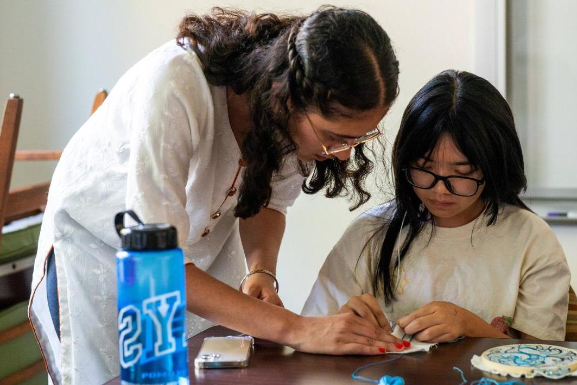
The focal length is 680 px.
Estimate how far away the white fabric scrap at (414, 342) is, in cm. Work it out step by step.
Edge pixels: (392, 326), (436, 346)
Real size ≈ 7.3 cm
Size in pixels = √((436 − 392)² + (346 − 326)²) = 48 px
Depth = focal length × real size / size in pixels = 680 × 7.3 / 48 = 103.4 cm
